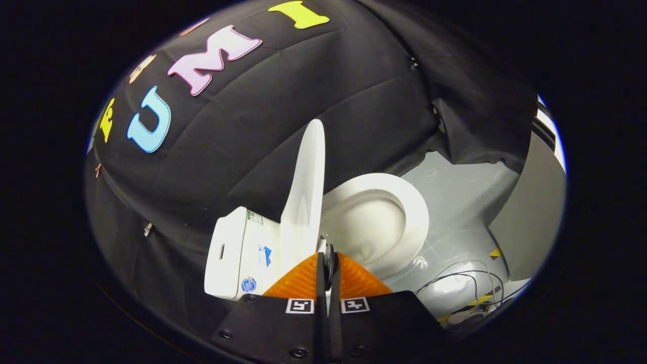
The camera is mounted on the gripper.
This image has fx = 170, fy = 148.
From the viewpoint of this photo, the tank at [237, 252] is 379 mm away.
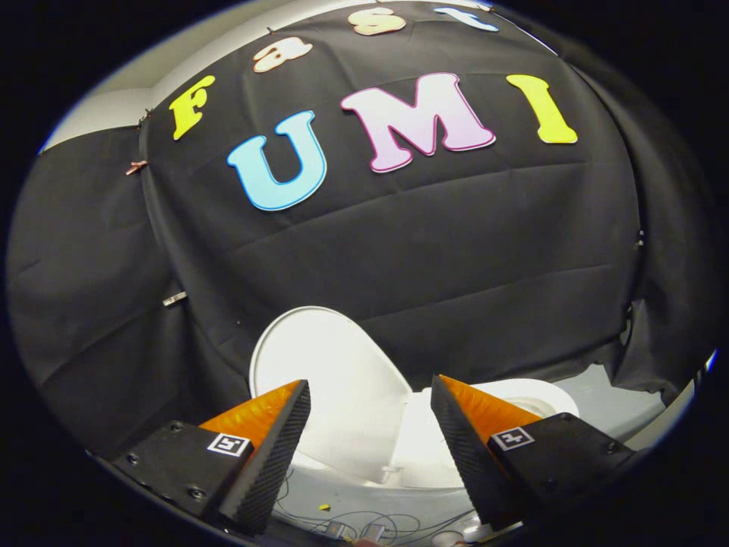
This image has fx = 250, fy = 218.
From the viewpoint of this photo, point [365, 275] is 763 mm away.
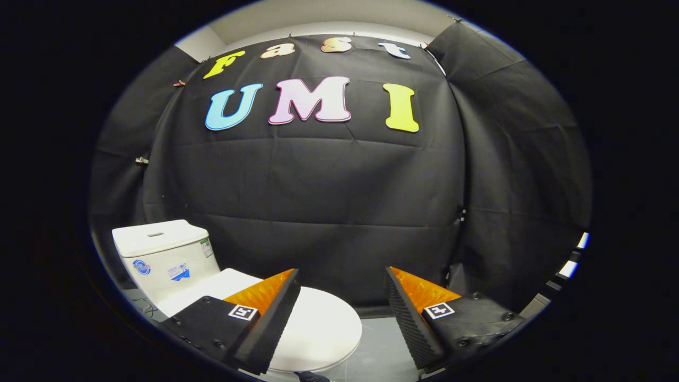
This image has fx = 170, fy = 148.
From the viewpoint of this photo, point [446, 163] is 724 mm away.
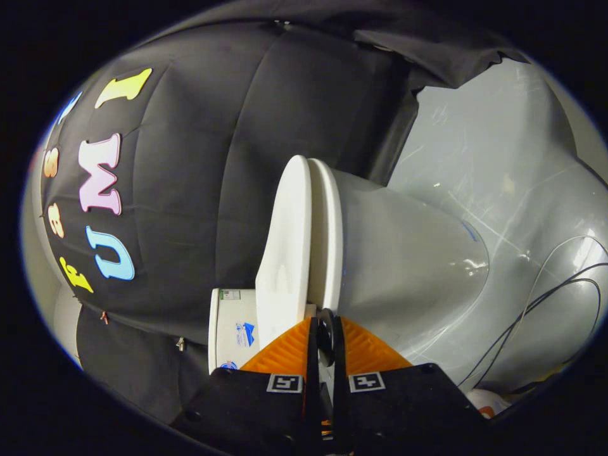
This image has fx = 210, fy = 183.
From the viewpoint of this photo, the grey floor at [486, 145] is 352 mm away.
